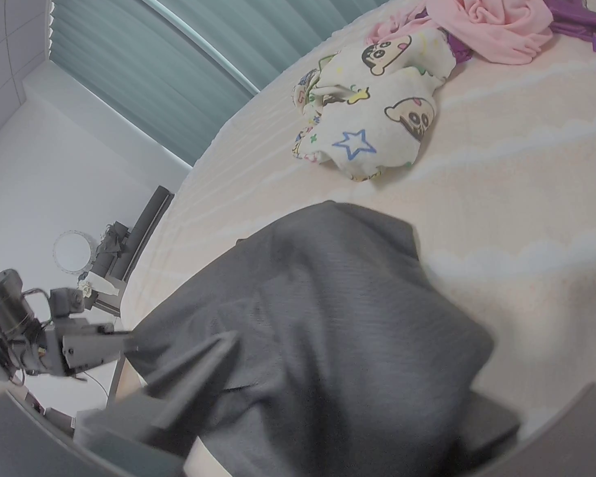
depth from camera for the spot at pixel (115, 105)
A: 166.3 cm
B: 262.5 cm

A

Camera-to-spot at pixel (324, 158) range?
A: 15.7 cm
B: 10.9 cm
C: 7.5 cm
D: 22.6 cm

A

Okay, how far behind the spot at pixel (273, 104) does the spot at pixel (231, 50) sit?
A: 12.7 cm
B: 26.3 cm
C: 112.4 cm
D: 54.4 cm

D

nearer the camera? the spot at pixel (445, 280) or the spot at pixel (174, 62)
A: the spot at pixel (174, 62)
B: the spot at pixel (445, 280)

B

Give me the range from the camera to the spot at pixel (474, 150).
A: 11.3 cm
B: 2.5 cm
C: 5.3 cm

A

